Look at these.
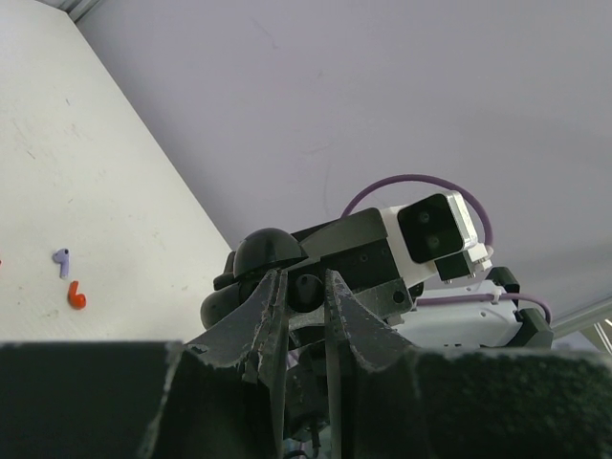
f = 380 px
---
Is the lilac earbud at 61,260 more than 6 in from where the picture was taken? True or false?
true

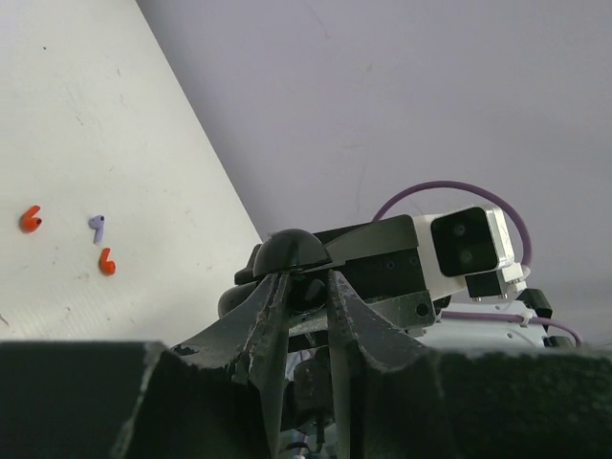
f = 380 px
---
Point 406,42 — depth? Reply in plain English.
About 25.5 in.

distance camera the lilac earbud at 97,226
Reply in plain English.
The lilac earbud at 97,226 sits about 16.5 in away.

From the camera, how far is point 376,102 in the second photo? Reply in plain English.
Maybe 27.0 in.

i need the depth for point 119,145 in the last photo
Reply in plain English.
20.0 in or so.

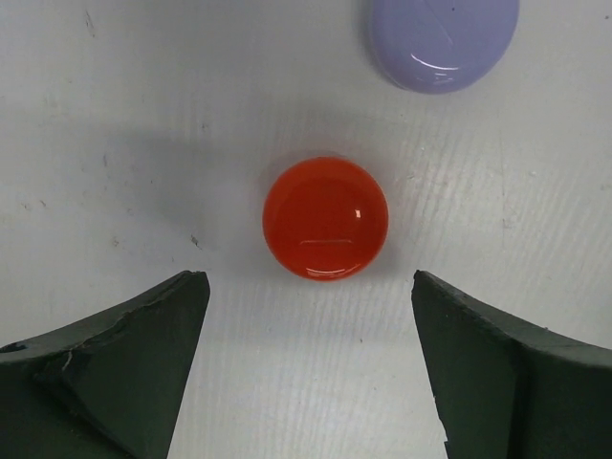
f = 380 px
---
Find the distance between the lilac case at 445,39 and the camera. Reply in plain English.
Roughly 4.8 in from the viewpoint.

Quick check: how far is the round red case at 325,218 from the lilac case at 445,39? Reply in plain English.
It comes to 2.8 in.

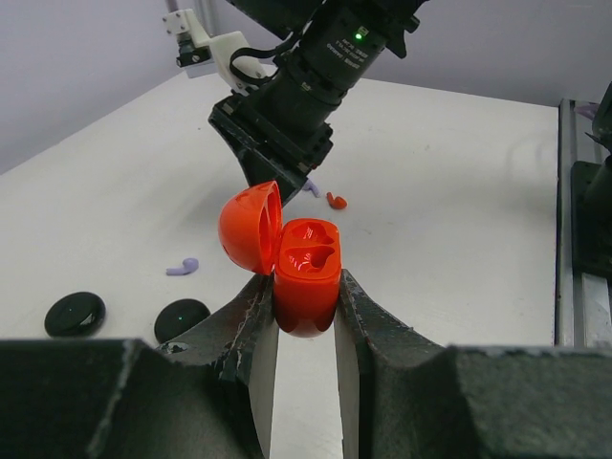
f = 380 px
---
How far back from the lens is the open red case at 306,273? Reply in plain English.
Somewhere near 4.4 in.

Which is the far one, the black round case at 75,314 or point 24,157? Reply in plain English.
Probably point 24,157.

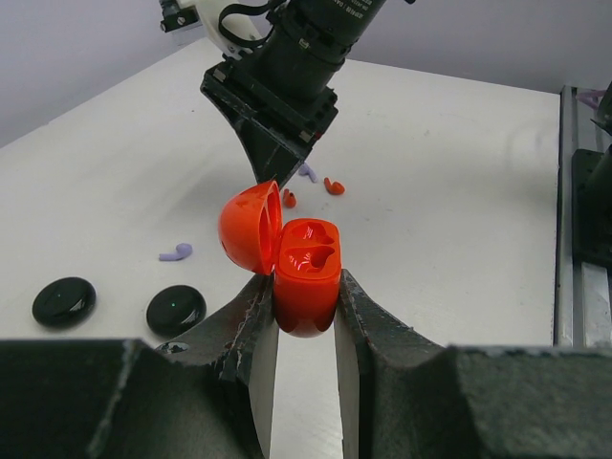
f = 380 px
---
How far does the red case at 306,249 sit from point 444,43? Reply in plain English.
I get 26.8 in.

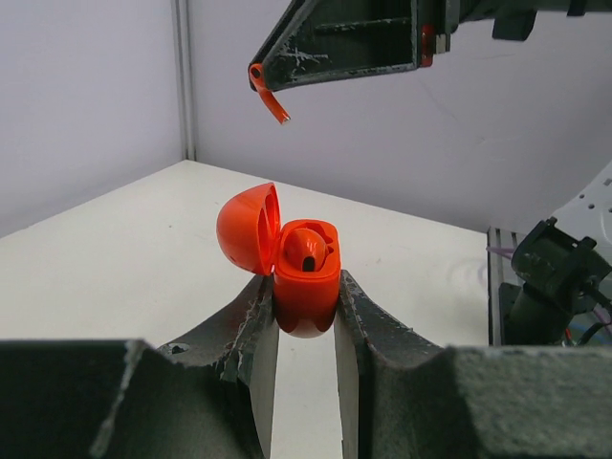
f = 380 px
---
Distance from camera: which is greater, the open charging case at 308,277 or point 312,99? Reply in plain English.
Point 312,99, I'd say.

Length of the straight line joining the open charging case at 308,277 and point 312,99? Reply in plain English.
About 28.7 in apart.

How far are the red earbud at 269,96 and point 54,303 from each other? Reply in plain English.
16.6 in

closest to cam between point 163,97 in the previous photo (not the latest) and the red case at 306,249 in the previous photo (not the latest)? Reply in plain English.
The red case at 306,249 in the previous photo (not the latest), it seems.

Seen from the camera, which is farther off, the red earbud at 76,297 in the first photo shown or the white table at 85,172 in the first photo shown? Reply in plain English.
Farther: the white table

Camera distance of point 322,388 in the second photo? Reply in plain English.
18.6 in.

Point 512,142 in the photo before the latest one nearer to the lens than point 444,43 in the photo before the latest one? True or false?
true

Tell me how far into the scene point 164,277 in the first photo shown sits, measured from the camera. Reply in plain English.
Around 21.4 in.

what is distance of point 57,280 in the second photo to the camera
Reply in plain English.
Depth: 14.1 in.

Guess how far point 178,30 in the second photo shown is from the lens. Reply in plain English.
It's about 28.8 in away.

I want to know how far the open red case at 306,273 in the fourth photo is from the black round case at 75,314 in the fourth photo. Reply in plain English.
Around 12.0 in.

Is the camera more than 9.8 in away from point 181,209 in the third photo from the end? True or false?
true

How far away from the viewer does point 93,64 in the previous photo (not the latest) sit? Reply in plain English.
Roughly 24.8 in from the viewpoint.

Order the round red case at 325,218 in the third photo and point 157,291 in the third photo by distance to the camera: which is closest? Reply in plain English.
The closer one is point 157,291 in the third photo.

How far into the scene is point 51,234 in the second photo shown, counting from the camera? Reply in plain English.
Approximately 14.6 in.

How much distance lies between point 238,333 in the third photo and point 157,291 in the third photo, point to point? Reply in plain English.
roughly 2.7 in

